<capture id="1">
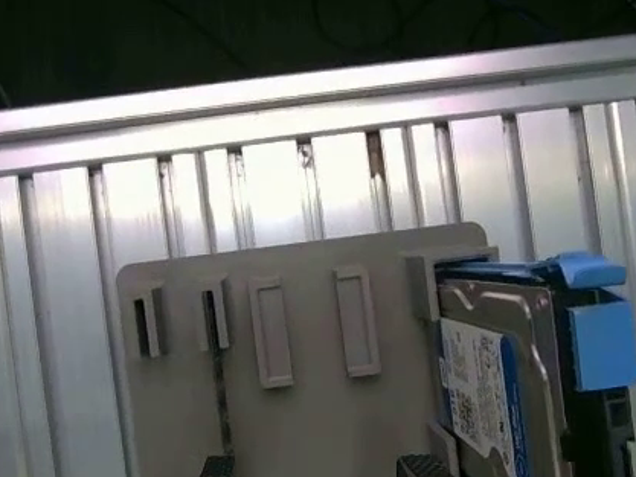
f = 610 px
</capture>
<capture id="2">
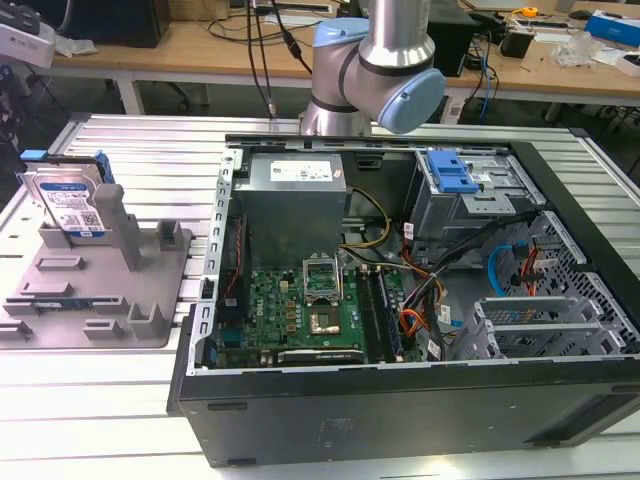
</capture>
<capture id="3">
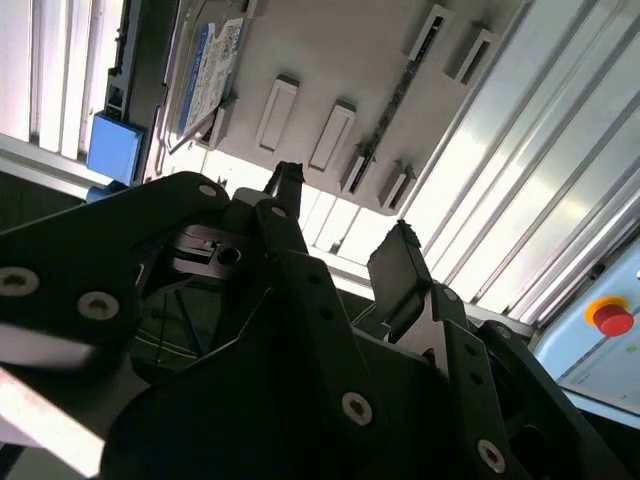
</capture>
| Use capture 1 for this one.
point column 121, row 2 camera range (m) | 1.165 |
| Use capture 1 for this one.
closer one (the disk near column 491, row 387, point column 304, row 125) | disk near column 491, row 387 |
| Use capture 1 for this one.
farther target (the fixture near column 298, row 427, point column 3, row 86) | point column 3, row 86 |
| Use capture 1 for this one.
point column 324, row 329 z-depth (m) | 0.334 |
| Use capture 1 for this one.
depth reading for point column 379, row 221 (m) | 0.350 |
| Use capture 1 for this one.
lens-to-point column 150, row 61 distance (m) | 1.167 |
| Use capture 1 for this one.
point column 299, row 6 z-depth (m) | 1.190 |
